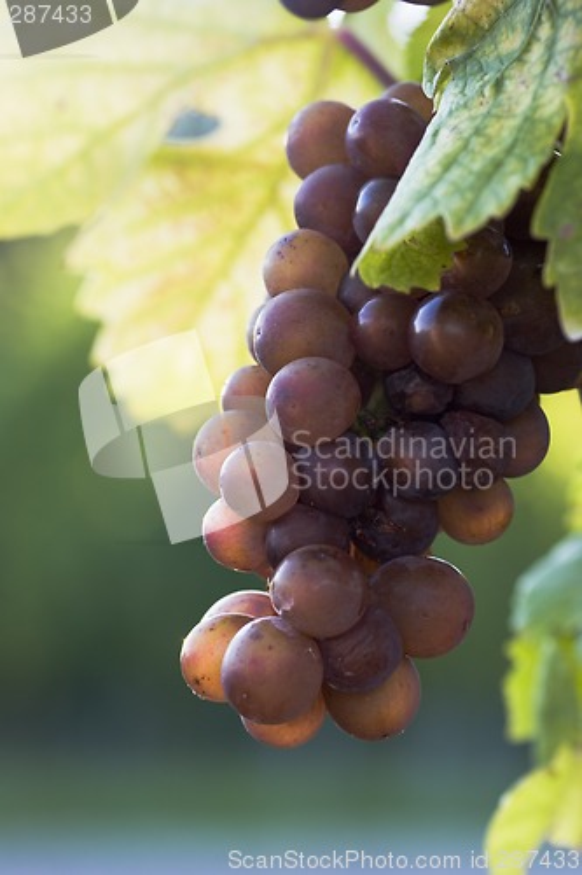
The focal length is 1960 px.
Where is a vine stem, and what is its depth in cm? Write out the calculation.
Position in the image: (364, 56)
Opposite edges: (338, 28), (392, 84)
Apparent size = sqrt((392 - 338)^2 + (84 - 28)^2) = 78 px
True size ≈ 1.3 cm
Depth = focal length * true size / apparent size = 1960 * 1.3 / 78 = 32.7 cm
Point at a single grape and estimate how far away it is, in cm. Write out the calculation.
Position in the image: (528, 305)
Opposite edges: (521, 244), (533, 354)
Apparent size = sqrt((533 - 521)^2 + (354 - 244)^2) = 111 px
True size ≈ 1.4 cm
Depth = focal length * true size / apparent size = 1960 * 1.4 / 111 = 24.7 cm
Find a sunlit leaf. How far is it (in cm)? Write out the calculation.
Position in the image: (210, 207)
Opposite edges: (105, 361), (325, 28)
Apparent size = sqrt((325 - 105)^2 + (361 - 28)^2) = 399 px
True size ≈ 7.1 cm
Depth = focal length * true size / apparent size = 1960 * 7.1 / 399 = 34.9 cm
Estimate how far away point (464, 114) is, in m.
0.235
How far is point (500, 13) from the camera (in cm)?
24.6
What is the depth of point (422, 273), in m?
0.246
